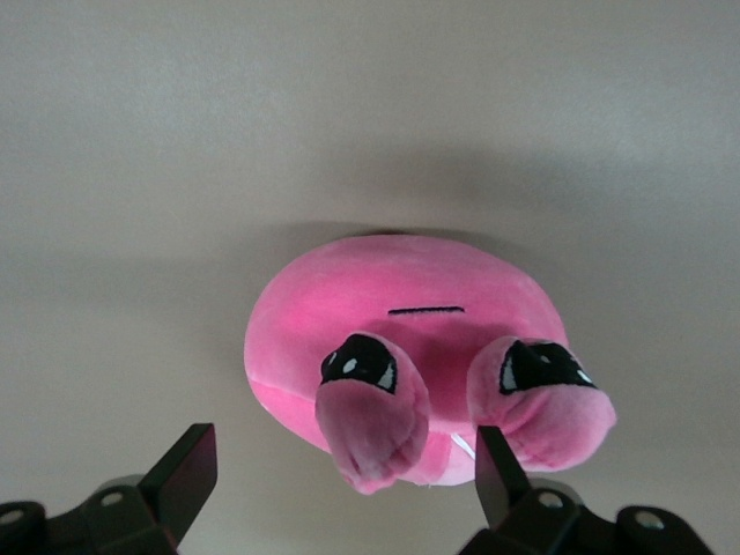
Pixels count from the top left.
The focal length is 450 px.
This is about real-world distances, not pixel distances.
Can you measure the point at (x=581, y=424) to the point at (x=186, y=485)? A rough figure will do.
128 millimeters.
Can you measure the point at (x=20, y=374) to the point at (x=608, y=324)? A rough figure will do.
457 millimeters.
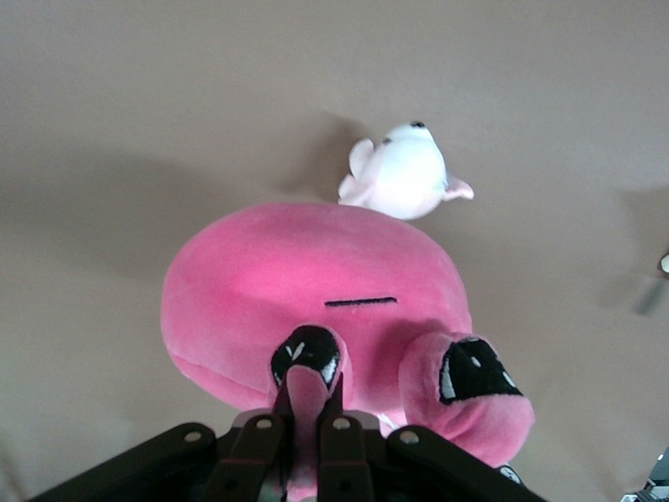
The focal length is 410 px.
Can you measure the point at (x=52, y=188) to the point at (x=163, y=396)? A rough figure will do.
357 millimeters.
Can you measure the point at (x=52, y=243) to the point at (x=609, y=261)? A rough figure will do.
957 millimeters.
